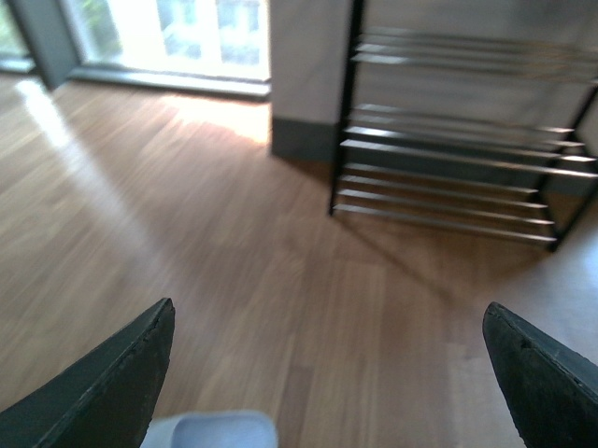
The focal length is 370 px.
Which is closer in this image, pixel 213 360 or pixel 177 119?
pixel 213 360

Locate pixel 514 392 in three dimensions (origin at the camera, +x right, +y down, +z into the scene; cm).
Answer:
(5.0, 3.8, 8.6)

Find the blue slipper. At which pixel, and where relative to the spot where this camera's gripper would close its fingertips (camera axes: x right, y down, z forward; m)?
(210, 430), offset (-0.128, 0.252, 0.401)

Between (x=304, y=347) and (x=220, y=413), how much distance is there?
0.518 feet

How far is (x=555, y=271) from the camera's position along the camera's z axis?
2.408ft

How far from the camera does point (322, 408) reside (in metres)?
0.536

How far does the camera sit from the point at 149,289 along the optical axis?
672 mm

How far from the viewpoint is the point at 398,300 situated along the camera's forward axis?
669 mm

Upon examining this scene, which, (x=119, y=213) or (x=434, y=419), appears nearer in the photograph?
(x=434, y=419)

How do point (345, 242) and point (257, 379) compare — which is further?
point (345, 242)

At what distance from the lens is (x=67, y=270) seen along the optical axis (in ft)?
2.298

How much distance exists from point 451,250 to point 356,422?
0.404 meters

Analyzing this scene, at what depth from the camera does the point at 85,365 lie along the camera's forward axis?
0.234 ft

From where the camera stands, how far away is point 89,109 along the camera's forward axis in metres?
1.126

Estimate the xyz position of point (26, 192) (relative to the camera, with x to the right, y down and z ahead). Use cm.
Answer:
(-63.6, -8.4, 86.0)

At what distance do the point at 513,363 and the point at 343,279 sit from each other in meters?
0.614

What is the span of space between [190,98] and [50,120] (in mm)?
407

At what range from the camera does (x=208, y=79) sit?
133.4 cm
